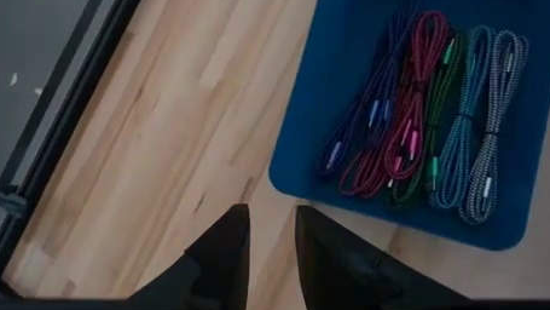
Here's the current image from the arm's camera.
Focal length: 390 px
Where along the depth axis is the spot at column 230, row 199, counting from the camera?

approx. 41.0cm

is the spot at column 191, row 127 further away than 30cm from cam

yes

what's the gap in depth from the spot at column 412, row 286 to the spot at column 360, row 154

approx. 30.5cm

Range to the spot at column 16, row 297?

approx. 44.8cm

